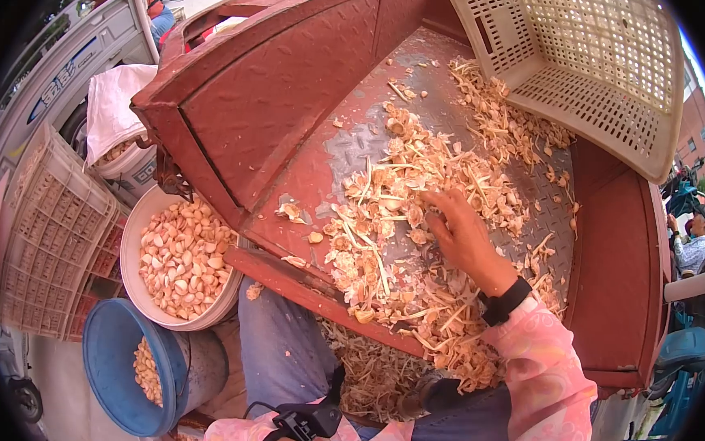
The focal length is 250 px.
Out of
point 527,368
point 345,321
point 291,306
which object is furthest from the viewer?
point 291,306

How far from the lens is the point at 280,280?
310 mm

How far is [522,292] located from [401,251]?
0.18 m

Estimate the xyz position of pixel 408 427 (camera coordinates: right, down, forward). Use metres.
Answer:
(0.097, 0.358, 0.312)

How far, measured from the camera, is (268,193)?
35.2 cm

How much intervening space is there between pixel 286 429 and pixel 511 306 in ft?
0.90

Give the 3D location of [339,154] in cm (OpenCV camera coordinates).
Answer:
(-2.1, -10.9, 40.0)

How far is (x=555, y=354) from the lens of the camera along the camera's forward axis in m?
0.17

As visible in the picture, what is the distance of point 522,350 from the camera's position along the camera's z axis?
0.21 metres

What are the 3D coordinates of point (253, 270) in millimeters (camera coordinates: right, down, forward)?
(-130, 65, 305)

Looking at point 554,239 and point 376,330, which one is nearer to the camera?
point 376,330

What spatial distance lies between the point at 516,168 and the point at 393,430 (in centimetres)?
57.1

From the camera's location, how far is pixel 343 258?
1.078ft

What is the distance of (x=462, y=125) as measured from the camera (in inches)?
18.95

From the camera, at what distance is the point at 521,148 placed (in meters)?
0.47

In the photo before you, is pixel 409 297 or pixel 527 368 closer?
pixel 527 368

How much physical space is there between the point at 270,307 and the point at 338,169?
0.798 feet

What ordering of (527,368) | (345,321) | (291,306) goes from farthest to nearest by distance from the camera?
(291,306)
(345,321)
(527,368)

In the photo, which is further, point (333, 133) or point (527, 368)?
point (333, 133)

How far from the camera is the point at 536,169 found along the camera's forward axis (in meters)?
0.47

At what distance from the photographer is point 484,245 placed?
277 mm

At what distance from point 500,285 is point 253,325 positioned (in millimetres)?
355

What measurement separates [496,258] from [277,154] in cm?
32.0
